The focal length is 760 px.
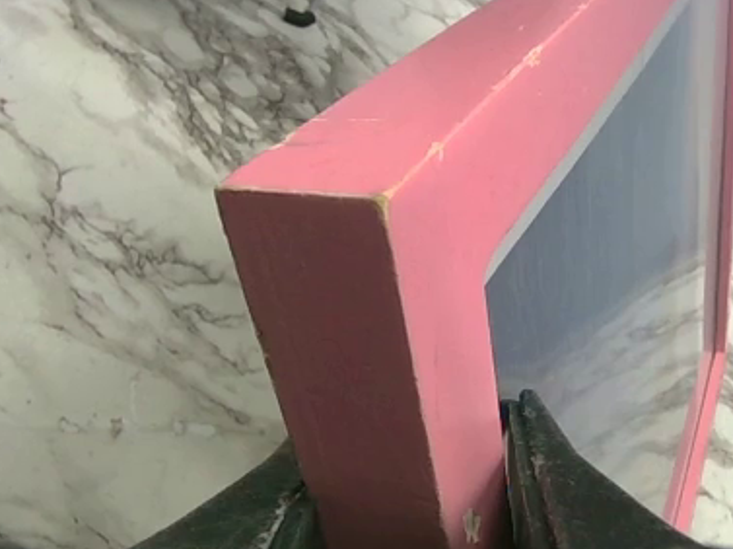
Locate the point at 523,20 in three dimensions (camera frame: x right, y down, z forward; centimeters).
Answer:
(2.7, -4.4, 13.0)

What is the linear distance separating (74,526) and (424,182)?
10.79 inches

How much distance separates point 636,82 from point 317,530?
13.8cm

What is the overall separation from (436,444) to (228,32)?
50.8cm

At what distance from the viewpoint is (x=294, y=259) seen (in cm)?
8.5

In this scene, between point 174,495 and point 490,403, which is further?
point 174,495

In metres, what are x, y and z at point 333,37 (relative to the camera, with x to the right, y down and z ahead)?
(-0.024, -0.182, 0.608)

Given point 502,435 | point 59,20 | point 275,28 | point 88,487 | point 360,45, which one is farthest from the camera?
point 360,45

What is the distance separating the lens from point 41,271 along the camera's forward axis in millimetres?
373

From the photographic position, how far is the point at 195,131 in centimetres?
47.6

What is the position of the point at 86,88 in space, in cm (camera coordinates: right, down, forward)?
(-15.6, -10.4, 46.0)

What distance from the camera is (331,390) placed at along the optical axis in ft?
0.299

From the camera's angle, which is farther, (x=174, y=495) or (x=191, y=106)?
(x=191, y=106)

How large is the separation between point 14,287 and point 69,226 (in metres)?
0.045

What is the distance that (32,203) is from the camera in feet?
1.299

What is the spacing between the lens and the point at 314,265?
84mm

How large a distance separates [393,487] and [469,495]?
0.041 feet

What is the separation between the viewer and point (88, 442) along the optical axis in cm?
33.0

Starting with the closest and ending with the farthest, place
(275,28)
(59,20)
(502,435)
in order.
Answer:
(502,435) → (59,20) → (275,28)

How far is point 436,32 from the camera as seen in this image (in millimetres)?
691

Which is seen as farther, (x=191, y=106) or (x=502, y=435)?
(x=191, y=106)

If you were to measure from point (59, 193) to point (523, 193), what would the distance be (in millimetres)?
341

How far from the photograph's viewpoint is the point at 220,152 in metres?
0.474
